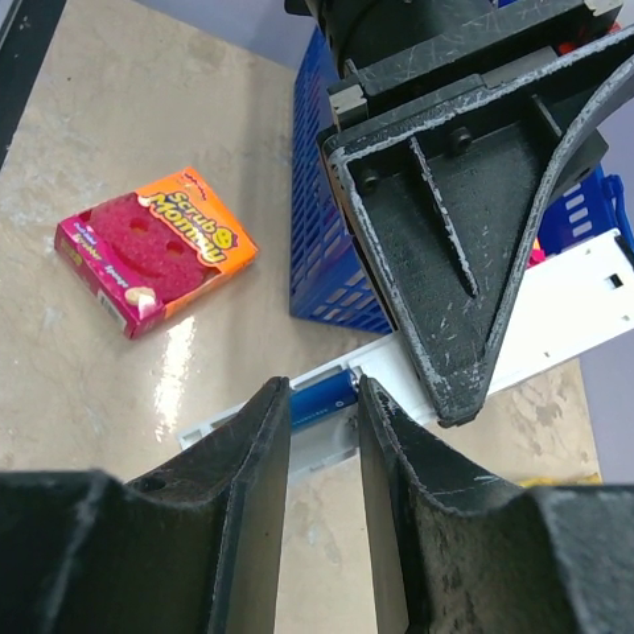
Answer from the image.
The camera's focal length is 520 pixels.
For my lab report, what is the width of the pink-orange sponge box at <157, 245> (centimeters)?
13.8cm
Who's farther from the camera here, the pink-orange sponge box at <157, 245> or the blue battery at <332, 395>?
the pink-orange sponge box
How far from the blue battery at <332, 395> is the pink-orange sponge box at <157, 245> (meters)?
0.332m
